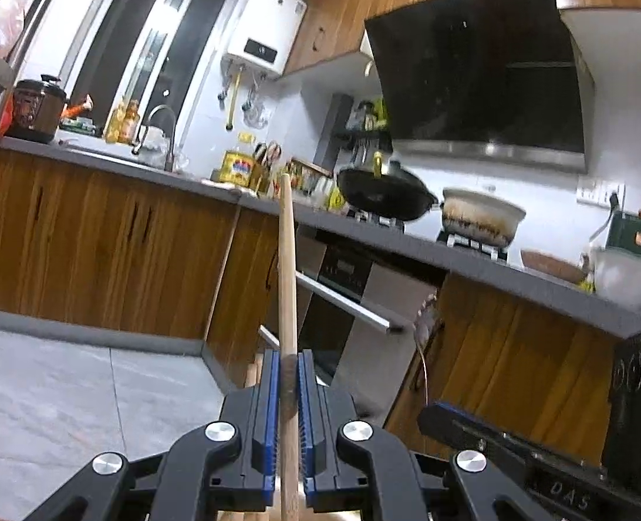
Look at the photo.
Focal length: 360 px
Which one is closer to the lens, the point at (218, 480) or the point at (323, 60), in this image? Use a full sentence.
Of the point at (323, 60) and the point at (218, 480), the one nearer the lens is the point at (218, 480).

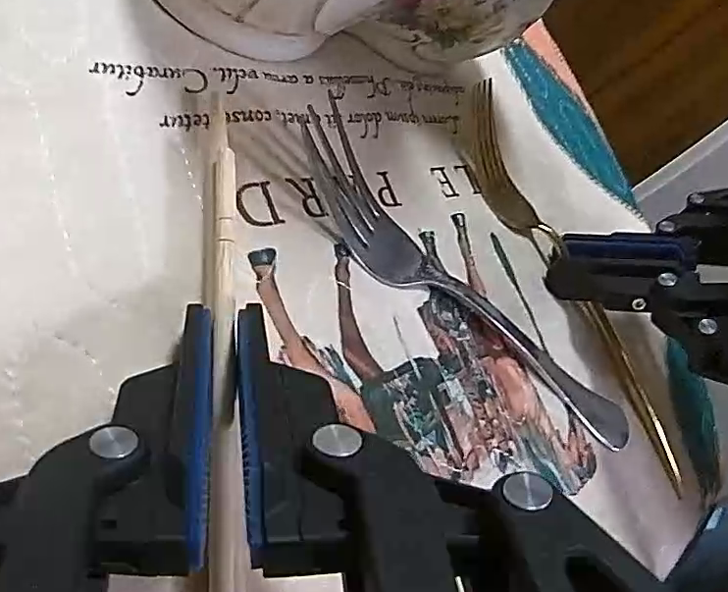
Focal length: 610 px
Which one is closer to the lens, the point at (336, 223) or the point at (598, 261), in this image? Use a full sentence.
Of the point at (598, 261) and the point at (336, 223), the one nearer the lens is the point at (336, 223).

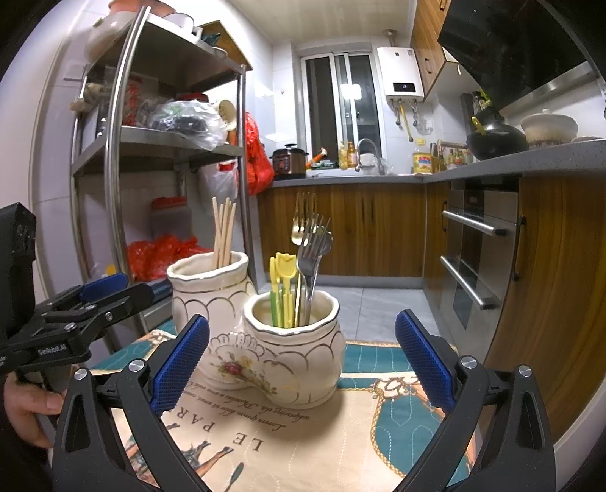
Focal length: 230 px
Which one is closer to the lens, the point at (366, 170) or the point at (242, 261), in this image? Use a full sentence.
Of the point at (242, 261) and the point at (366, 170), the one nearer the lens is the point at (242, 261).

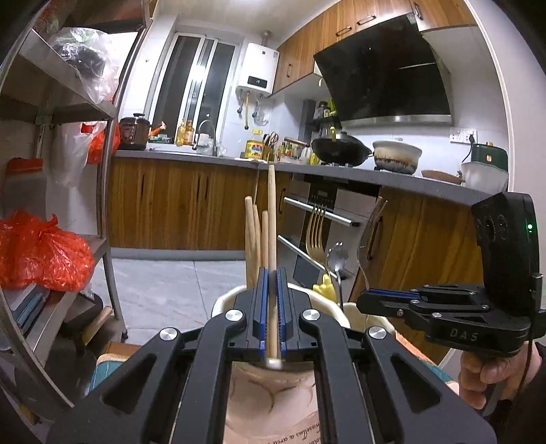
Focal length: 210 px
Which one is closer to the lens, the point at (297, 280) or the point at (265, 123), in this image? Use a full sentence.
Of the point at (265, 123) and the point at (297, 280), the one nearer the lens is the point at (297, 280).

